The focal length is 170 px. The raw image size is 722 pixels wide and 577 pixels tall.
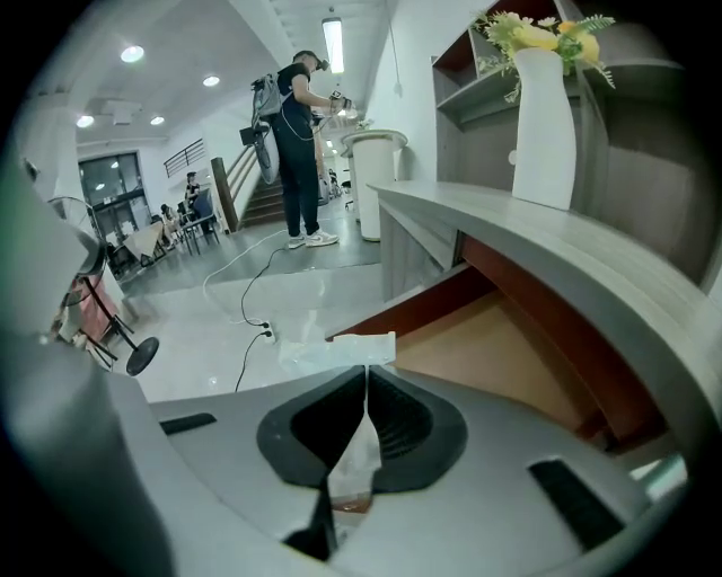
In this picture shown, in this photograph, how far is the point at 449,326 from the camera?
0.187 metres

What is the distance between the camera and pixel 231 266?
3.878 feet

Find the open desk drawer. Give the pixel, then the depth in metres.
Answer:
(496, 337), 0.143 metres

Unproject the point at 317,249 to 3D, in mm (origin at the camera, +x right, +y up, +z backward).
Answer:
(-352, 268, -1249)

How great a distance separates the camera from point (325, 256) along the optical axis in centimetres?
112.7

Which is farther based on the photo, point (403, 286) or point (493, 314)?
point (403, 286)

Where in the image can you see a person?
[299, 135]

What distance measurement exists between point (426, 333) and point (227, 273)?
4.725ft

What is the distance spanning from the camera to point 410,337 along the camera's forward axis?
207 mm

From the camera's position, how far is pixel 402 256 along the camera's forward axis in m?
0.833

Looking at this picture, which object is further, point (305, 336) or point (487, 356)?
point (305, 336)

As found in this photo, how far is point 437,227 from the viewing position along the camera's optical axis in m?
0.201

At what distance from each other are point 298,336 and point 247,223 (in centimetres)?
261.8

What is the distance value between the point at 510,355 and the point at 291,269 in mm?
1069

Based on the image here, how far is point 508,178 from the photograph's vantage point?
0.396m

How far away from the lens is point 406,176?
4.401 feet

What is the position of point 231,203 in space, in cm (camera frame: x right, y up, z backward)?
(-218.5, 135.1, -223.9)

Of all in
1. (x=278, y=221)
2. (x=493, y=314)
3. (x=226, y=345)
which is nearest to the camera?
(x=493, y=314)
